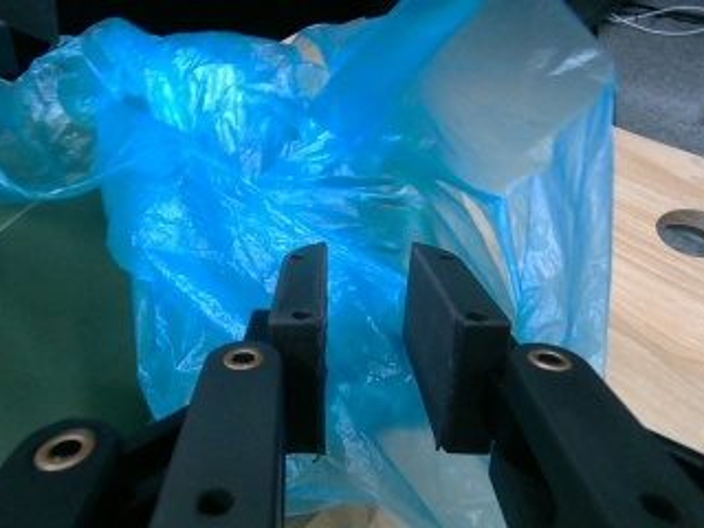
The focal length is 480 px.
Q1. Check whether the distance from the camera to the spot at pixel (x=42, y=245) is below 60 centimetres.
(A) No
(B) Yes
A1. B

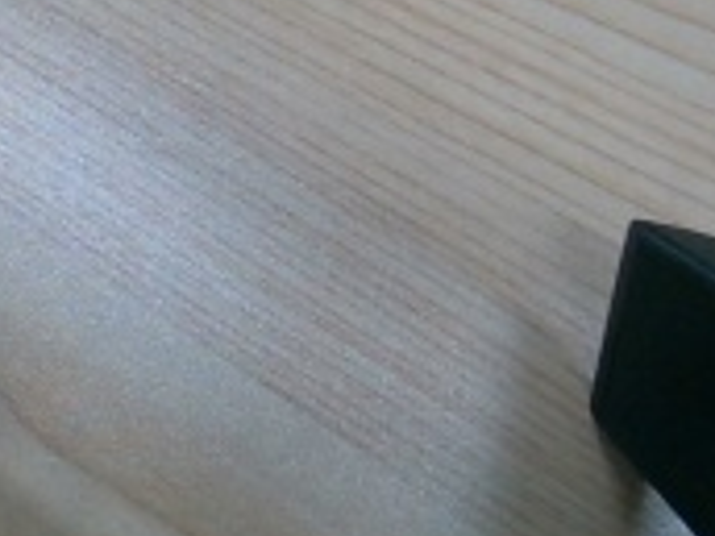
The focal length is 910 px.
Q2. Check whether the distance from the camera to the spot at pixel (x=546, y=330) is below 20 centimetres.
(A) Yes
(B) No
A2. A

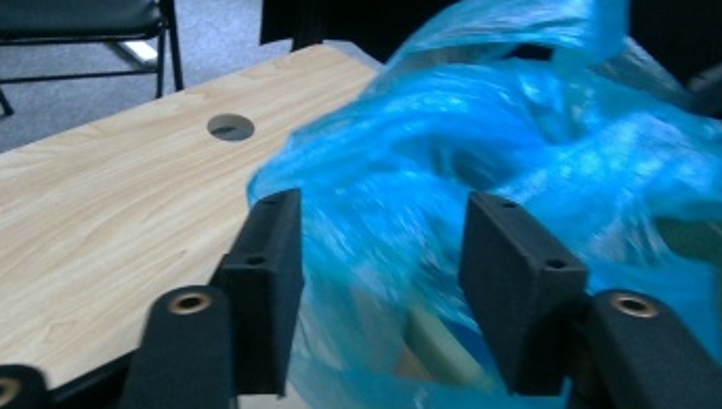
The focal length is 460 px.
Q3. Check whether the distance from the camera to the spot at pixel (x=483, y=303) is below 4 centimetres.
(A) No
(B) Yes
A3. A

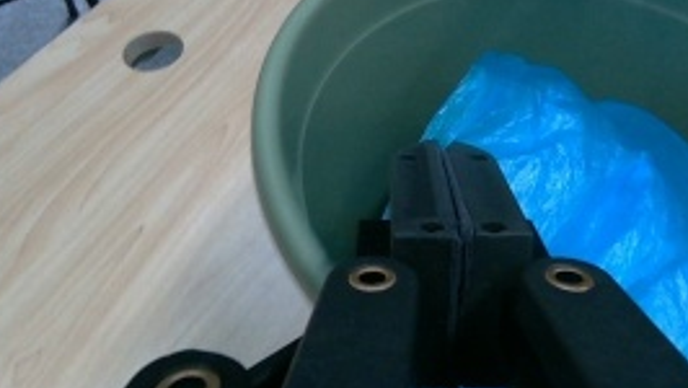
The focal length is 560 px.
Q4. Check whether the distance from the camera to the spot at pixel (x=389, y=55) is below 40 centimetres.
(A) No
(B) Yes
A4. B

